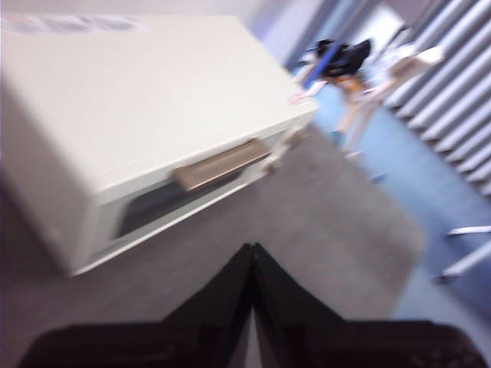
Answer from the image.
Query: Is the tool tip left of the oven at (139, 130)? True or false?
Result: False
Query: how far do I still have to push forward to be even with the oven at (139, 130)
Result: Around 21.5 cm to go.
